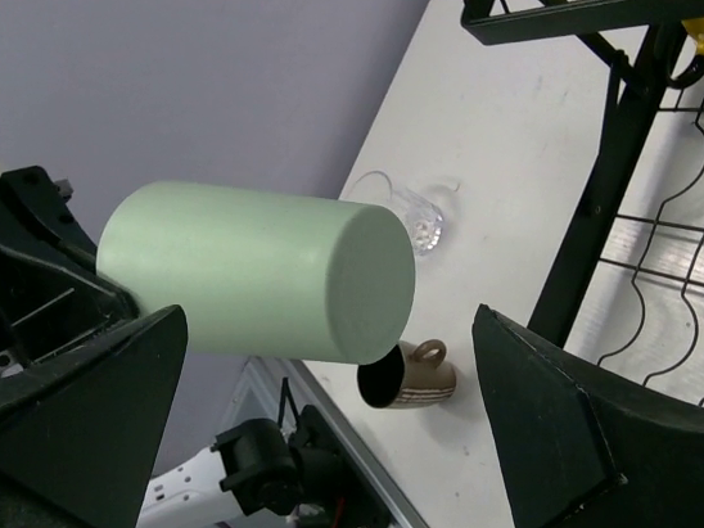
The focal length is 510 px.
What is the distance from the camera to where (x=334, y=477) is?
0.578m

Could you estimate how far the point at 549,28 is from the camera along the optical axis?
22.4 cm

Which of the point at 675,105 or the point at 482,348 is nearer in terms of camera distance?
the point at 482,348

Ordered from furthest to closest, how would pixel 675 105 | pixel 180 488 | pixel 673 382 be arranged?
pixel 180 488 > pixel 675 105 > pixel 673 382

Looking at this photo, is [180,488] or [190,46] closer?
[180,488]

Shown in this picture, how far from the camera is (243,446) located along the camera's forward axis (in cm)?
52.7

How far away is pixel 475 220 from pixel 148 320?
46.4 centimetres

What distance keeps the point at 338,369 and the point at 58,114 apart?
1.519 feet

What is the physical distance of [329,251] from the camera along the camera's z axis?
17.8 cm

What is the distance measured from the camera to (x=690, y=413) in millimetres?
74

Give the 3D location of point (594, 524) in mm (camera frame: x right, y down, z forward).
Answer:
(37, 40, 77)

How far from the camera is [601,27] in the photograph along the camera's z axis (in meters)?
0.209

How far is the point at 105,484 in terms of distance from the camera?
0.101 meters

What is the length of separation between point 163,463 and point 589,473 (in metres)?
0.893

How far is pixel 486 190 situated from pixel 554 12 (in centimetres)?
34.0

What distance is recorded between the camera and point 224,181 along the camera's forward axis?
2.340 ft

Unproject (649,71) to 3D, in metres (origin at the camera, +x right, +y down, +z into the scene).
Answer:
(0.218, -0.141, 0.367)

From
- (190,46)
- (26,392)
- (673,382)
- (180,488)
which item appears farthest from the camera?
(190,46)

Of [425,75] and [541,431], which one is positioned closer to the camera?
[541,431]

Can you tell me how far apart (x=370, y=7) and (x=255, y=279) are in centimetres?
65.6

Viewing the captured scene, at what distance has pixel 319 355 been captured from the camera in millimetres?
194

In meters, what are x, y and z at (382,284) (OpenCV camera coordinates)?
(0.012, 0.008, 0.198)

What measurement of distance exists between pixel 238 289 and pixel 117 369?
9.0 cm
